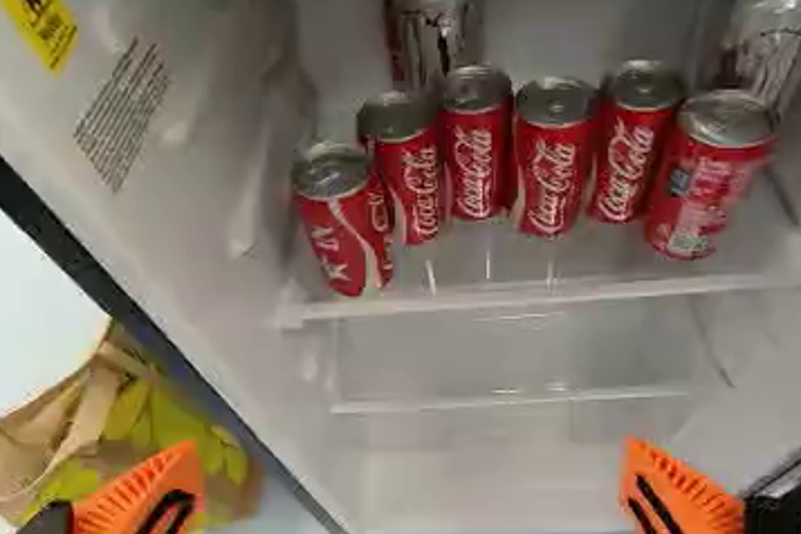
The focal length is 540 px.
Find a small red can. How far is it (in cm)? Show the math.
Location: (645, 88)
Opposite edges: (625, 221), (646, 61)
Size in the image = √((646 - 625)² + (221 - 61)²) = 161 px
Actual size ≈ 10.9 cm
Depth = focal length × actual size / size in the image = 540 × 10.9 / 161 = 36.6 cm
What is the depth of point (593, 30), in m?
0.490
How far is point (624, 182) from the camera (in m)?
0.383
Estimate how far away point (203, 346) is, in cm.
30.5
